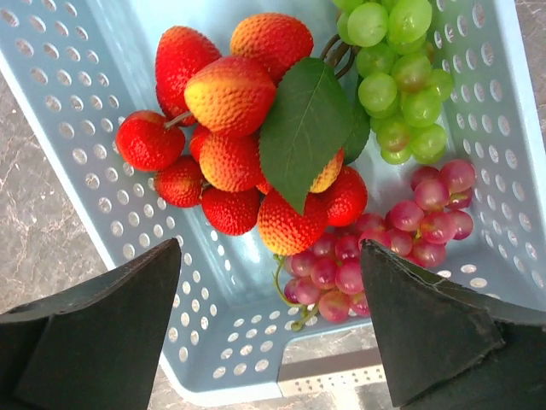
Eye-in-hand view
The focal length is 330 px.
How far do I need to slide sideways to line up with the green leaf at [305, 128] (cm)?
1.7 cm right.
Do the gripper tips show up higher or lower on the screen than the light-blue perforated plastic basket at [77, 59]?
Lower.
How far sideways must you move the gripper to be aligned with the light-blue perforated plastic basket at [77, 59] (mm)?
116 mm left.
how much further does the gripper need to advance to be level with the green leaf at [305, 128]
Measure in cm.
3.8 cm.
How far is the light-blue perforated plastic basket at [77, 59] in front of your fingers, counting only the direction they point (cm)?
11.3 cm.
